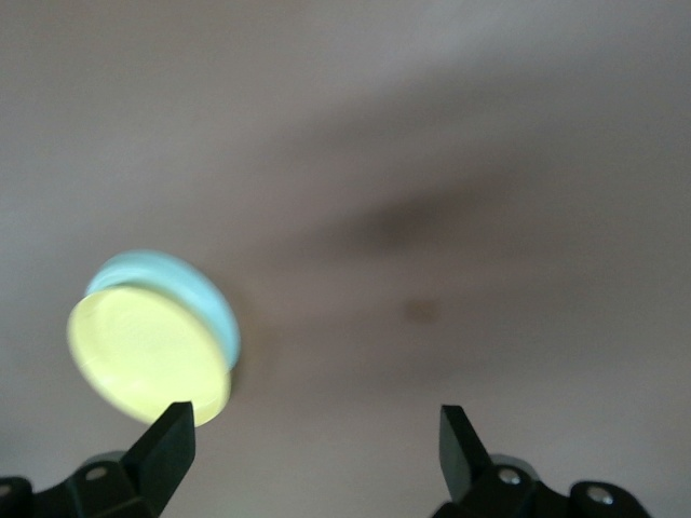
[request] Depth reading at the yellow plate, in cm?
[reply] 45.6
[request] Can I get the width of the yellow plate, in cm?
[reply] 18.0
